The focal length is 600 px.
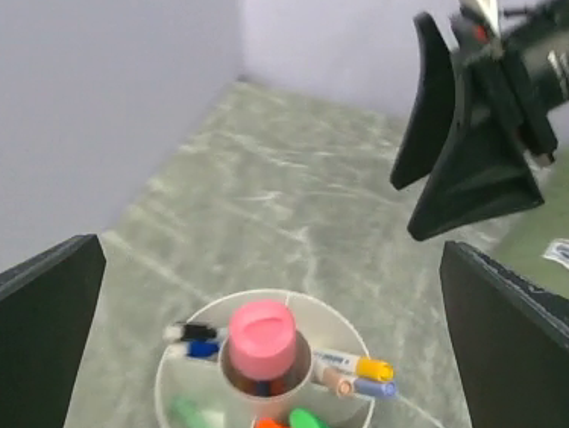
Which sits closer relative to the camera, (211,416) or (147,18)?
(211,416)

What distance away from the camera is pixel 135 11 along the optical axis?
0.579 metres

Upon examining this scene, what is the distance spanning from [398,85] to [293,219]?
10.68 inches

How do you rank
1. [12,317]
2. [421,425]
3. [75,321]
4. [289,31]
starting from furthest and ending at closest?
1. [289,31]
2. [421,425]
3. [75,321]
4. [12,317]

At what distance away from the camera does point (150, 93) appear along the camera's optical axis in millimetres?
650

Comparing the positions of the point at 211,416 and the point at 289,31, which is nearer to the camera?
the point at 211,416

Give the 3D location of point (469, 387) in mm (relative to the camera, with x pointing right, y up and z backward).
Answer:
(39, -37, -127)

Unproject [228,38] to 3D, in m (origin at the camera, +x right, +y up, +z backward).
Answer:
(-0.076, 0.237, -0.793)

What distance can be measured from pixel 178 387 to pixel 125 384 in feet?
0.356

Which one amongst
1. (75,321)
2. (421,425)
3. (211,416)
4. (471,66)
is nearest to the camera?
(75,321)

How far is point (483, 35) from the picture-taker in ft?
1.014

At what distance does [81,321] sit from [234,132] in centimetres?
63.9

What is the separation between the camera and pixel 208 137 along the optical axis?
2.475 ft

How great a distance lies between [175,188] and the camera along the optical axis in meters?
0.686

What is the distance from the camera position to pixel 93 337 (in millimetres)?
544

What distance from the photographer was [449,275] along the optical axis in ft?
0.468

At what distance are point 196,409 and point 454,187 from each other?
0.770 ft

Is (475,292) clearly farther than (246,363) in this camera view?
No

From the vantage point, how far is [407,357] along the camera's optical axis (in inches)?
21.00

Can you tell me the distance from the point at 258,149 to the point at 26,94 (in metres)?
0.319

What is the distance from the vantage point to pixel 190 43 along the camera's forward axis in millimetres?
703

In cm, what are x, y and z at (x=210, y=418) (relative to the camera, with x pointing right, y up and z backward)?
(-5.1, -14.1, -42.0)

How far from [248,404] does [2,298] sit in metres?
0.293
